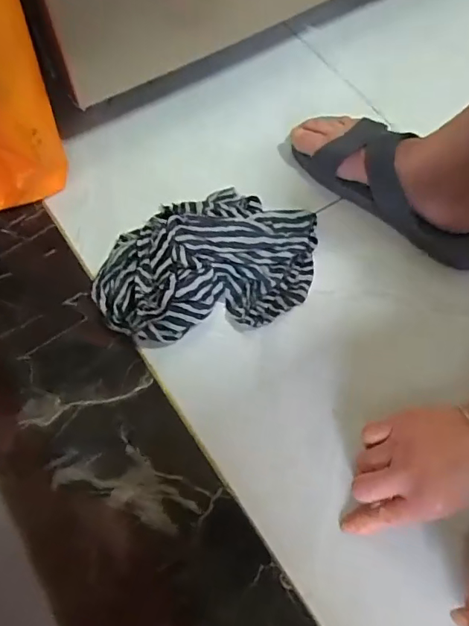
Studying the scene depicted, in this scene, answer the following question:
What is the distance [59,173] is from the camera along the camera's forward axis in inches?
20.91

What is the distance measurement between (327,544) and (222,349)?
192 millimetres

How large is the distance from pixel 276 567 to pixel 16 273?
36.1 cm

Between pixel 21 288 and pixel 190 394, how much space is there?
0.197 m

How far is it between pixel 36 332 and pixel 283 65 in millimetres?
434

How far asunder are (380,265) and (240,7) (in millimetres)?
419

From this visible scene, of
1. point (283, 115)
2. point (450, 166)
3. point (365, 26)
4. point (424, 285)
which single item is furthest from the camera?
point (365, 26)

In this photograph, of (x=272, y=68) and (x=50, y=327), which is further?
(x=272, y=68)

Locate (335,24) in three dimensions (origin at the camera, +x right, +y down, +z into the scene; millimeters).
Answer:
(134, -383, 663)

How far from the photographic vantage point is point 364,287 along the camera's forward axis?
1.677 feet

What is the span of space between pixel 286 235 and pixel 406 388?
189mm

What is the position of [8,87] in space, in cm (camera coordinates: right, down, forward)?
(-19.0, -18.9, 41.9)

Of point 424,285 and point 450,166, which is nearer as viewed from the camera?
point 450,166

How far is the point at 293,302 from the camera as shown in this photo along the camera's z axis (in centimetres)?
49.6

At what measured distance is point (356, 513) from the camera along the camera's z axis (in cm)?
41.5

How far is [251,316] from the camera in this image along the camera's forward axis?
1.566ft

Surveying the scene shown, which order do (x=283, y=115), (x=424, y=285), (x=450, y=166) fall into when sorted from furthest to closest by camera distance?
(x=283, y=115)
(x=424, y=285)
(x=450, y=166)

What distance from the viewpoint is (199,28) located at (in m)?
0.723

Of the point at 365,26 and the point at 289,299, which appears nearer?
the point at 289,299

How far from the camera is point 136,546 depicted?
1.302ft

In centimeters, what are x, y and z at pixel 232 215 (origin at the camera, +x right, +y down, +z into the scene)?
(-0.2, -9.4, 48.3)

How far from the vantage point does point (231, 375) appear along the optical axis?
0.476m

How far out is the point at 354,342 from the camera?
485 millimetres
